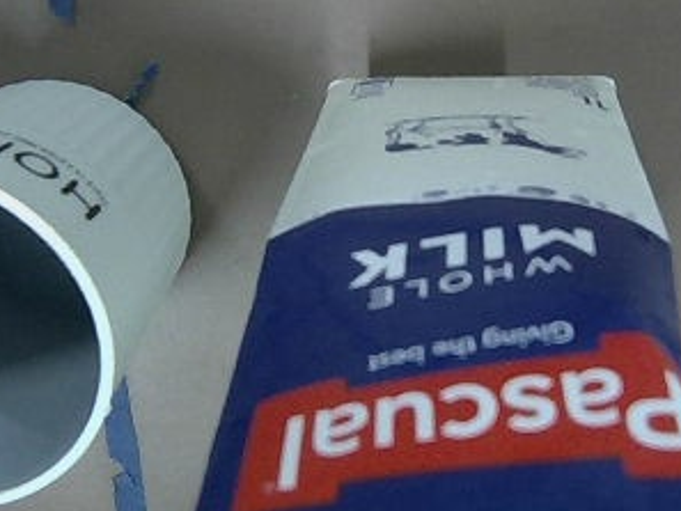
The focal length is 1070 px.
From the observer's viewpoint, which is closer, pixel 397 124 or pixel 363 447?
pixel 363 447

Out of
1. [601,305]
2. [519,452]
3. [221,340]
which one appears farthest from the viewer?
[221,340]

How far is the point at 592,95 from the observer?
0.801 ft

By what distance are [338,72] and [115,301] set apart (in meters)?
0.10

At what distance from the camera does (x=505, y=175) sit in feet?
0.62

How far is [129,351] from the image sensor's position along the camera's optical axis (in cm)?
24.6

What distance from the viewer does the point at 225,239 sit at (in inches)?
12.70

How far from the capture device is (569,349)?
13.9 centimetres

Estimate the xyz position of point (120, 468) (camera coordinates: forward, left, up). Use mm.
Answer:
(353, 72, -70)

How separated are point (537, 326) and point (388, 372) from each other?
0.02m

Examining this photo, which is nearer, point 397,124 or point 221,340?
point 397,124

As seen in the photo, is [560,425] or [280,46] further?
[280,46]

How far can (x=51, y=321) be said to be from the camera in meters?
0.32

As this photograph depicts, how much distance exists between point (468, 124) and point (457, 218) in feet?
0.17

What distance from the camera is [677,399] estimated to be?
0.13 meters

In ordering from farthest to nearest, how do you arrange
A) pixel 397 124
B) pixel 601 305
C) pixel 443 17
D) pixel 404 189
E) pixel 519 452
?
pixel 443 17, pixel 397 124, pixel 404 189, pixel 601 305, pixel 519 452

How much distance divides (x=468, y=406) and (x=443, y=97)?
0.400ft

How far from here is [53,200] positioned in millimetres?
230

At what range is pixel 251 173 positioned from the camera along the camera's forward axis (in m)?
0.31

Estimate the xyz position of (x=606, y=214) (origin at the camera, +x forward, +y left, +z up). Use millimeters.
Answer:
(172, -43, 7)

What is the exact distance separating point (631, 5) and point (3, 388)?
19.9cm

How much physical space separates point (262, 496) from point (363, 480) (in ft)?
0.04

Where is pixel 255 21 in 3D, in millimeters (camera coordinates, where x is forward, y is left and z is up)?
(298, 24, 65)
